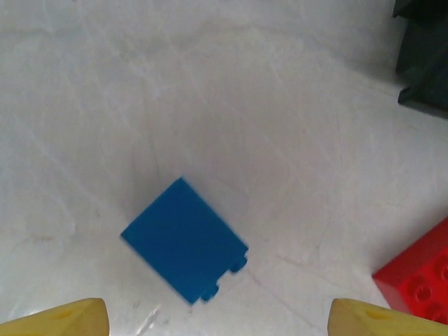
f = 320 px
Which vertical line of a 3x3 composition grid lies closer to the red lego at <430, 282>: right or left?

right

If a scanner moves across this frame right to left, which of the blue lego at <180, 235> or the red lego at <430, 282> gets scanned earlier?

the red lego

